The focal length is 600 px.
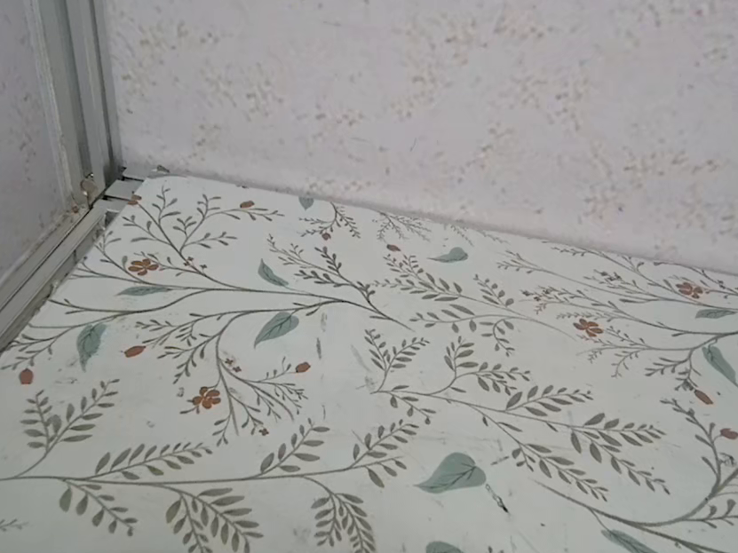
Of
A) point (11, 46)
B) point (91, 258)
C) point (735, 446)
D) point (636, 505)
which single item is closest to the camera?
point (636, 505)

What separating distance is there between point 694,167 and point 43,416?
43.0 cm

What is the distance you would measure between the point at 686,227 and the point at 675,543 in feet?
0.89

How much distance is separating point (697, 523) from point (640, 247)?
9.74 inches

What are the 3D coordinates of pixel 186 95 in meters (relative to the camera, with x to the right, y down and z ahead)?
(-0.136, -0.121, 0.448)

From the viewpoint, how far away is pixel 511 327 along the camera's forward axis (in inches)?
13.74

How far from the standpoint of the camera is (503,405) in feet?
0.98

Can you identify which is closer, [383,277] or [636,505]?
[636,505]

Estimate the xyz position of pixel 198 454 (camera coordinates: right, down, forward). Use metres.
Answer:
(-0.075, 0.072, 0.246)

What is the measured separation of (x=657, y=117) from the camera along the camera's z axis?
429mm

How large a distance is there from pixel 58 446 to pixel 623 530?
24.2cm

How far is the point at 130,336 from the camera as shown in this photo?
11.61 inches

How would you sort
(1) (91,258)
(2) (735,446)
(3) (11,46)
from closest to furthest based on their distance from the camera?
(2) (735,446) → (1) (91,258) → (3) (11,46)

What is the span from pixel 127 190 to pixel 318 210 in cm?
14.6

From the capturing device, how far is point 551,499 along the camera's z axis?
257mm

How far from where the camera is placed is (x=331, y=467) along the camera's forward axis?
0.825ft

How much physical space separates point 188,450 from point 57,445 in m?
0.06

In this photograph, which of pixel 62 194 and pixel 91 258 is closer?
pixel 91 258

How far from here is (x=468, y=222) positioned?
0.47m

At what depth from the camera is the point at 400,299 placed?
13.93 inches

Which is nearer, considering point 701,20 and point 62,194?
point 701,20

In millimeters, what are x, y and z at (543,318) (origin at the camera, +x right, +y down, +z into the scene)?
(99, 25, 360)

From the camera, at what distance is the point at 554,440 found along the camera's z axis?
28.5cm
